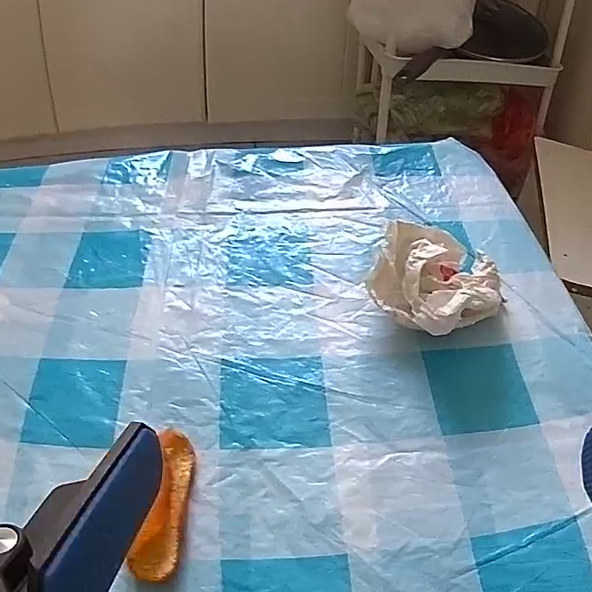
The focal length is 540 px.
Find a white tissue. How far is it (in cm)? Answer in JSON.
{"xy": [419, 280], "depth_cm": 29.4}
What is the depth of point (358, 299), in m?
0.329
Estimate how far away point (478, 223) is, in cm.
39.2
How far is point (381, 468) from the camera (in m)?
0.249
